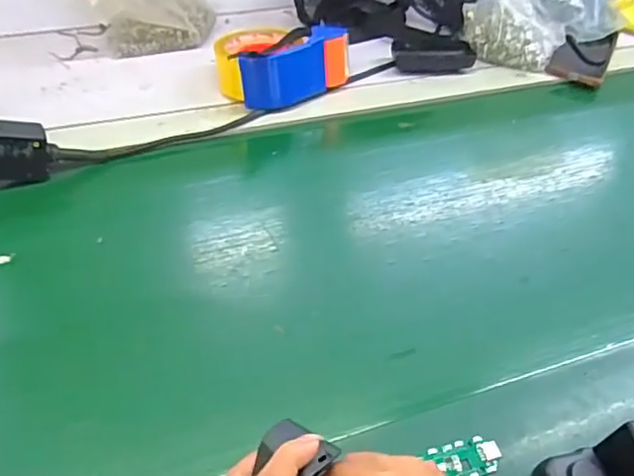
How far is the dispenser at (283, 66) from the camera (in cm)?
72.8
